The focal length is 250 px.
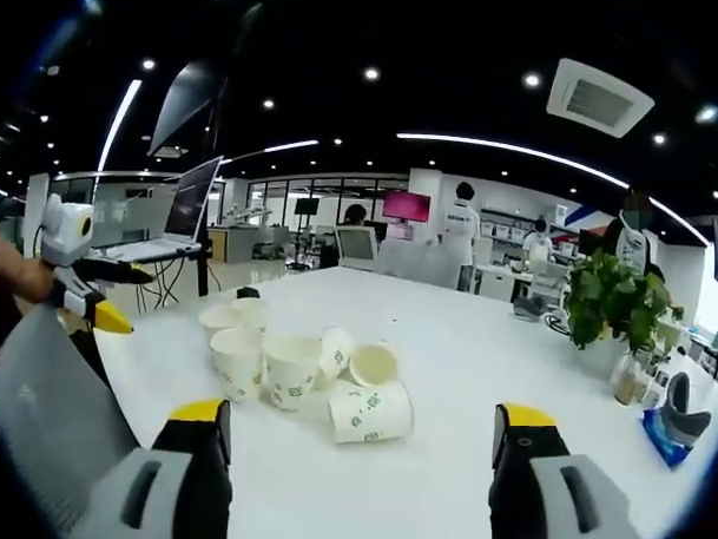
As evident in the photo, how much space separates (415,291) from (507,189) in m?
4.591

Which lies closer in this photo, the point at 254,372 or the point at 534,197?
the point at 254,372

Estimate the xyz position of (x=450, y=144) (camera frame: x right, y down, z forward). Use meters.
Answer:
(1.656, -2.303, 3.899)

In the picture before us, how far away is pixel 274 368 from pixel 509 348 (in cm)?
55.8

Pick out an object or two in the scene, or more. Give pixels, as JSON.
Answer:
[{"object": "potted plant", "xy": [613, 291]}]

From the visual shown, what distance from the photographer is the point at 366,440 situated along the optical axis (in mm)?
222

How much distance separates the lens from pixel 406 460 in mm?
209

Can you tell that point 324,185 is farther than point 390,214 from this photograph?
Yes

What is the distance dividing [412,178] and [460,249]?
3.051m

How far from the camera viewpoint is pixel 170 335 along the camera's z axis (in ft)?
1.257

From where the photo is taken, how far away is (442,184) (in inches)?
186.53

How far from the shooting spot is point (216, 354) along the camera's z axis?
0.249 meters

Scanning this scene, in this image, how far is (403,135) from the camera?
11.166 ft

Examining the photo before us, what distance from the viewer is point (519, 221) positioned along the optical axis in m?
4.154

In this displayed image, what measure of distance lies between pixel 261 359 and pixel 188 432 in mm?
216

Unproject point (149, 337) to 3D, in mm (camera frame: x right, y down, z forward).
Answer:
(-420, 127, 350)

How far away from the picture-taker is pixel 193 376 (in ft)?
0.950

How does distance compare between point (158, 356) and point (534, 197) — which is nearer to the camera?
point (158, 356)
